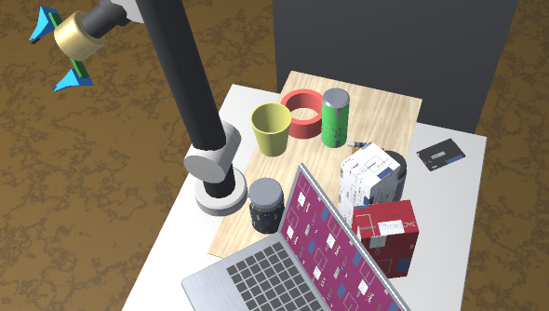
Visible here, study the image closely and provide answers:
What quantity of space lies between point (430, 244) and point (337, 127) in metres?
0.29

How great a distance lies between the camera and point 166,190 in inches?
79.47

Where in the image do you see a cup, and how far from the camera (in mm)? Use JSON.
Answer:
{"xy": [271, 123], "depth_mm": 1295}

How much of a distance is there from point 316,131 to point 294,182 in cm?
26.3

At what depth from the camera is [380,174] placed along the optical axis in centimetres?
100.1

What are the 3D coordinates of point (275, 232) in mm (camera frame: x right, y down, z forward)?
(2, 145, 1171)

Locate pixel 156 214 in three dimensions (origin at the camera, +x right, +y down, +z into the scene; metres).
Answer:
(-0.373, 0.187, 1.964)

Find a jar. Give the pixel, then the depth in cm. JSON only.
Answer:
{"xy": [266, 205], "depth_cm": 109.7}

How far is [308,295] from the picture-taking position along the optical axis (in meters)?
1.09

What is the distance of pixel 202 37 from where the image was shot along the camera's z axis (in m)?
2.45

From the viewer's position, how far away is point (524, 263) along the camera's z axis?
1810 mm

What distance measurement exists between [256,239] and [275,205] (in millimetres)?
104

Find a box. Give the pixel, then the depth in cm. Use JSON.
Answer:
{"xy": [387, 235], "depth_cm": 98.6}

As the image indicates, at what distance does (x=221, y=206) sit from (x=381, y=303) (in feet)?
1.26

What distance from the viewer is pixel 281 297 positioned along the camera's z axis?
108.9 cm

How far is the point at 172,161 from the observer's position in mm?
2088

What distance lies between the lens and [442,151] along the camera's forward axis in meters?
1.28

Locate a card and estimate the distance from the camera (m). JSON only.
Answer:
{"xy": [440, 155], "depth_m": 1.276}
